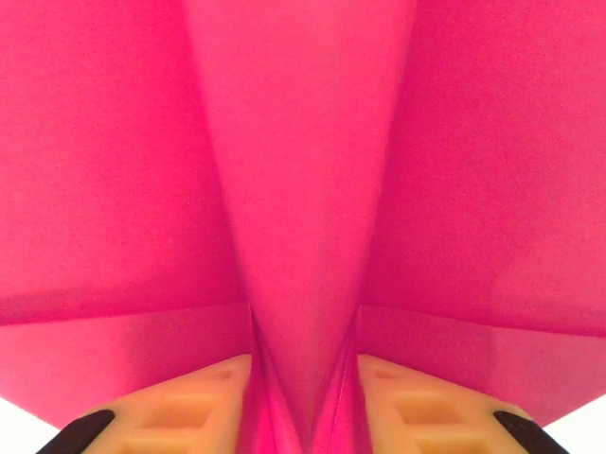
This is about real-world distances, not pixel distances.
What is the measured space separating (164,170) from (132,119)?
11mm

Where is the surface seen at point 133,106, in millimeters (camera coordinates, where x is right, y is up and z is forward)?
(-31, 23, 67)

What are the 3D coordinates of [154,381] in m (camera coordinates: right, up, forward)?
(-0.034, -0.034, 0.084)

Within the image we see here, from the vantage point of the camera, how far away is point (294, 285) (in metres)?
0.076

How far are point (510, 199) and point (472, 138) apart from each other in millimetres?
13

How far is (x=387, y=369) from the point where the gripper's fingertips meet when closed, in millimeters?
23

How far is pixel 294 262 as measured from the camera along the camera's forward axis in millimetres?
74

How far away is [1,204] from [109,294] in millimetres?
25

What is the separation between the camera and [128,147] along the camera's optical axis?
0.226ft

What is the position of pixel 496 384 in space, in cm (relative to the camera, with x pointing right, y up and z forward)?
(4.0, -3.2, 7.7)

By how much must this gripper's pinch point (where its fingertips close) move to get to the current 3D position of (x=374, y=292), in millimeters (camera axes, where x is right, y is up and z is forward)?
(15, 22, -11)

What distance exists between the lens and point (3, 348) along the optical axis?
76mm

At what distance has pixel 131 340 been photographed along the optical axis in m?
0.081

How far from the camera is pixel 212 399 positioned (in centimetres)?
6.8

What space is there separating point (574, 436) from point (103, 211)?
5.53 inches

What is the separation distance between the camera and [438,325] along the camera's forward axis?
0.260 ft

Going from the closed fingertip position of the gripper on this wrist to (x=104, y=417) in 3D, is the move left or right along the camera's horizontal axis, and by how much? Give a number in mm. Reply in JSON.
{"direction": "left", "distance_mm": 34}

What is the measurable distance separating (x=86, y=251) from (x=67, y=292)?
1.0cm

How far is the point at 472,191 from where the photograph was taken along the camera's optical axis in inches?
2.66

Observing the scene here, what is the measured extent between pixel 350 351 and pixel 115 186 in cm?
6.1

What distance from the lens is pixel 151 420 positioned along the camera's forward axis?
64 mm
